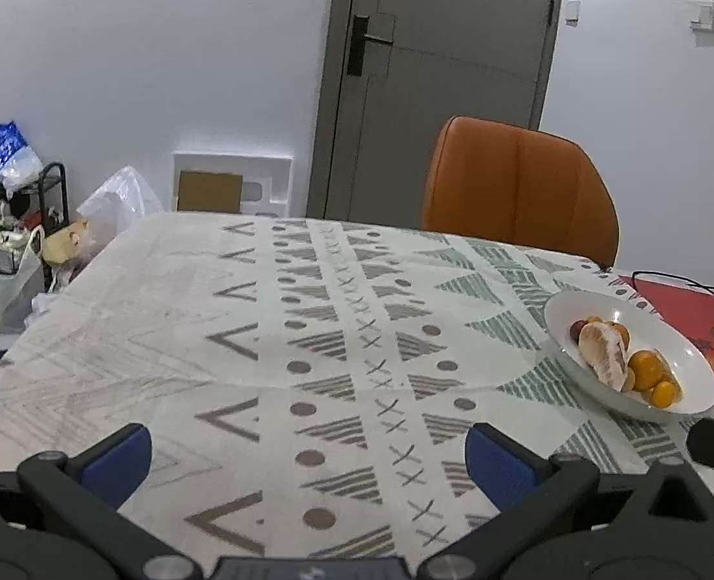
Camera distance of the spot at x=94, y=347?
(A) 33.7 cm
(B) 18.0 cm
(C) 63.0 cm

(A)

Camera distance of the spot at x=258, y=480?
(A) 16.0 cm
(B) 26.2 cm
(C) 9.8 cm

(B)

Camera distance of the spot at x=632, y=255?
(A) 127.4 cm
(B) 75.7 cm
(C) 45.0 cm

(A)

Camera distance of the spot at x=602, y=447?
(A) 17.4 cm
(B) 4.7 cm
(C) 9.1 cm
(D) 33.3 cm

(D)

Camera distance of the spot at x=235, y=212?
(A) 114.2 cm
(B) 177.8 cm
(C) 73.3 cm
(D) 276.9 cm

(B)

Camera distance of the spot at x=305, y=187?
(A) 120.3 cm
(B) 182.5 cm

(B)

